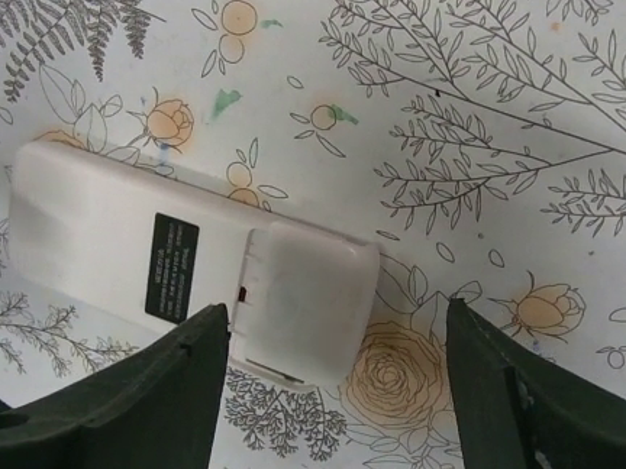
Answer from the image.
Of the two, pixel (549, 171) and pixel (120, 242), which is closest to the camera?
Answer:
pixel (549, 171)
In the actual world, pixel (549, 171) is how far from pixel (21, 235)? Use cm. Digits only.
Answer:
18.5
I want to know how far pixel (21, 235) is from the camera. Use cm. Digits only.
Answer:
21.5
Which is further off, pixel (397, 406) or pixel (490, 180)?
Answer:
pixel (397, 406)
Checking: how far is pixel (541, 60) from my camera right now? Use cm. Digits only.
Answer:
15.4
How far away from the viewer does pixel (462, 144) sit? Use cm. Digits only.
Answer:
16.7
Pixel (541, 60) and pixel (397, 406): distance? Use cm. Digits only.
Answer:
11.8
What distance is there between pixel (120, 242) and pixel (462, 144)? Use cm. Digits only.
Answer:
11.8
